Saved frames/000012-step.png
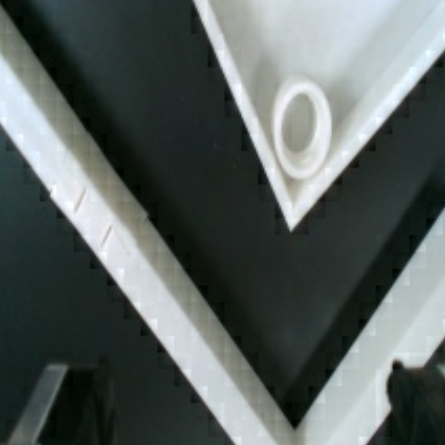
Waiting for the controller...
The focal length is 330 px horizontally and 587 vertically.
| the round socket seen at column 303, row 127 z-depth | 21.7 centimeters |
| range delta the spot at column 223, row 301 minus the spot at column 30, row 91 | 4.7 centimeters |
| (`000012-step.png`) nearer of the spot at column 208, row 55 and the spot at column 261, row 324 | the spot at column 208, row 55 |
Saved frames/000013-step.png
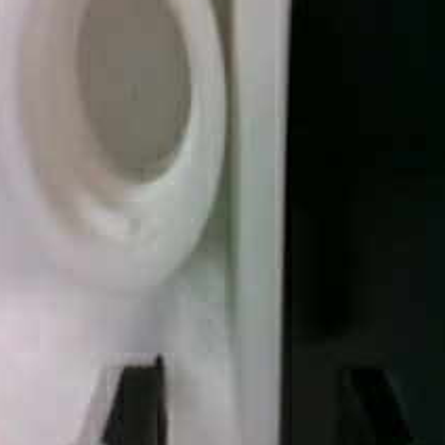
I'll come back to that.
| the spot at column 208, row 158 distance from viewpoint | 7.8 centimeters |
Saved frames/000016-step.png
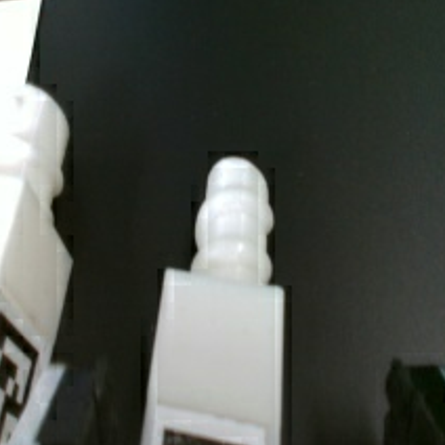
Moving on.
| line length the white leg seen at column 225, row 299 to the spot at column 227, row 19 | 9.7 centimeters |
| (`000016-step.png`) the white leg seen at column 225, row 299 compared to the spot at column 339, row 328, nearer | the white leg seen at column 225, row 299 |
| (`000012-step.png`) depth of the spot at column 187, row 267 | 24.1 centimeters |
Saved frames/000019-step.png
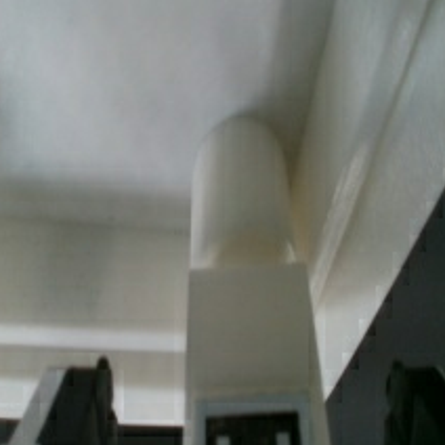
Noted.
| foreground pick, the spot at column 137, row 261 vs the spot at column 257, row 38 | the spot at column 257, row 38 |
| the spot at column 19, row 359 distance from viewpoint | 11.1 centimeters |
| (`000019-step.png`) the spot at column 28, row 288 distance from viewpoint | 11.2 centimeters |
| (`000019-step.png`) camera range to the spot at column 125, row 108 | 10.4 centimeters |
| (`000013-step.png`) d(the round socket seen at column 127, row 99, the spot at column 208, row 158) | 2.1 centimeters |
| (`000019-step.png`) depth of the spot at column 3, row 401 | 11.7 centimeters |
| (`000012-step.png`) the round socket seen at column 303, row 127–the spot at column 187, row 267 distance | 9.8 centimeters |
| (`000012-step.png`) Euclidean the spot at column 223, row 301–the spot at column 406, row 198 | 13.3 centimeters |
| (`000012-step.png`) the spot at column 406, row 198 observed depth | 22.5 centimeters |
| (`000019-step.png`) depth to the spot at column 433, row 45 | 6.8 centimeters |
